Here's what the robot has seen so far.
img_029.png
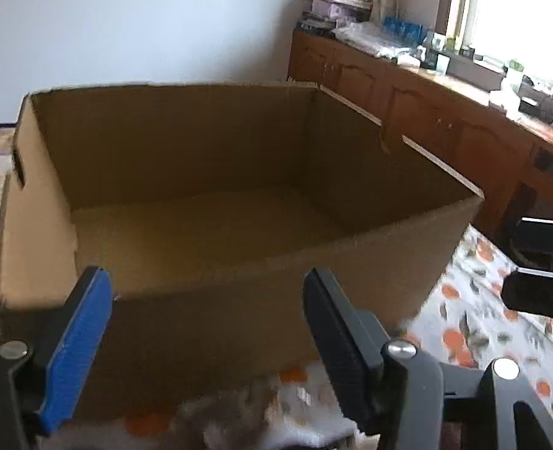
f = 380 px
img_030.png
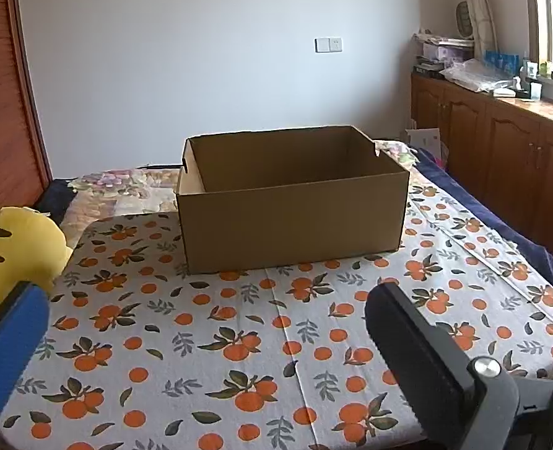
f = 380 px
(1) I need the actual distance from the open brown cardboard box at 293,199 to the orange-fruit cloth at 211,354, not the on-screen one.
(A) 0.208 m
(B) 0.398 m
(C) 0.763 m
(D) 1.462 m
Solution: A
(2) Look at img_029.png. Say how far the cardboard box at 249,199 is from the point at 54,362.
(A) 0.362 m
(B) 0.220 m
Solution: A
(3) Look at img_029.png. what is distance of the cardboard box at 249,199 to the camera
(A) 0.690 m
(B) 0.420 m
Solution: B
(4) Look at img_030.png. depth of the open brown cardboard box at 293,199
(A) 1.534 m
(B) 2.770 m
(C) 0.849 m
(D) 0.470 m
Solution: D
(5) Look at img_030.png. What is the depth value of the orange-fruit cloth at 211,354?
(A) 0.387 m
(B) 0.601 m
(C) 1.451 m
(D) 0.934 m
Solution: A
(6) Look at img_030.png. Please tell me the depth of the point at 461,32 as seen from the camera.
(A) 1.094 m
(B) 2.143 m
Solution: B
